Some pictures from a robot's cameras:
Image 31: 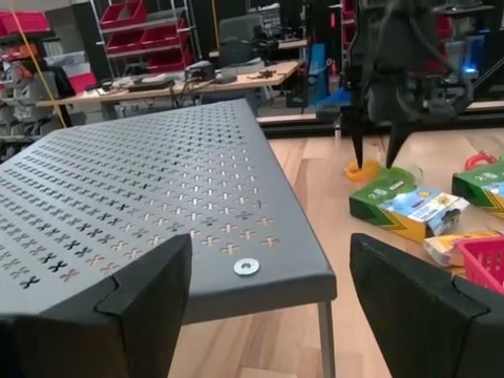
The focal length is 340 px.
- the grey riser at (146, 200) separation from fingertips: 10.1 cm
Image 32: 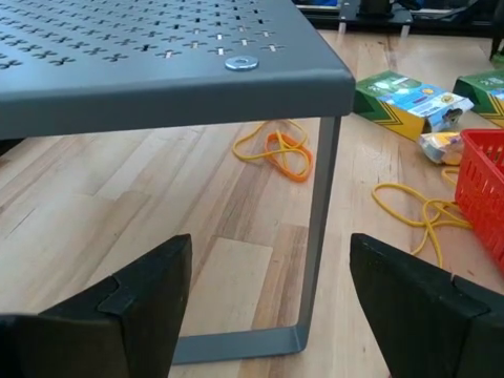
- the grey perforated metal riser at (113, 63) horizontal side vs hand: Left
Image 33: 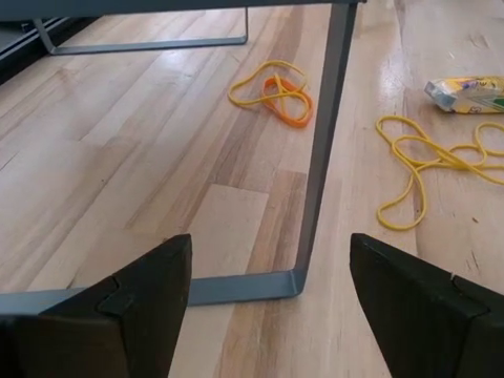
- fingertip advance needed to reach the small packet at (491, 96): 18.8 cm
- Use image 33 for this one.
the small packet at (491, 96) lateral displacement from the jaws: 19.3 cm right
